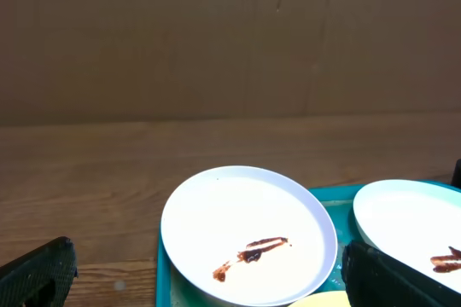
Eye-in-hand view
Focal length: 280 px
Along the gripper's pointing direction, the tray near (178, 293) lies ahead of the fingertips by 10.1 cm.
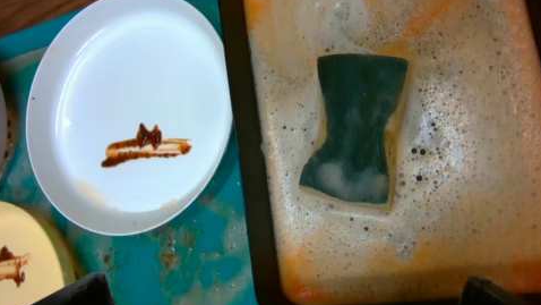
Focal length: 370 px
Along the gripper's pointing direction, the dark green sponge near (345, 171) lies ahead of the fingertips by 12.1 cm.
